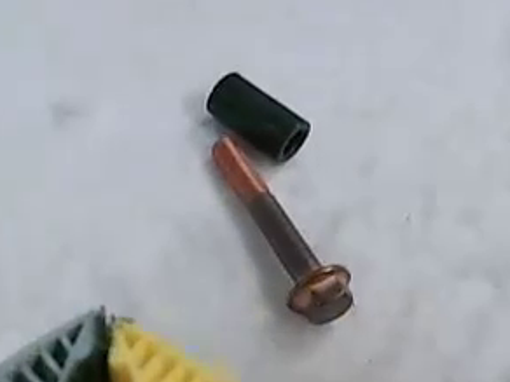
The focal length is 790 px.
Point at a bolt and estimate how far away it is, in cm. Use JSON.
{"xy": [283, 236], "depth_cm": 26.2}
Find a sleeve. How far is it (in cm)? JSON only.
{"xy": [261, 115], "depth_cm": 29.1}
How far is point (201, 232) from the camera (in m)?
0.271
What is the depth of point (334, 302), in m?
0.247
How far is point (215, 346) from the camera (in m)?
0.245
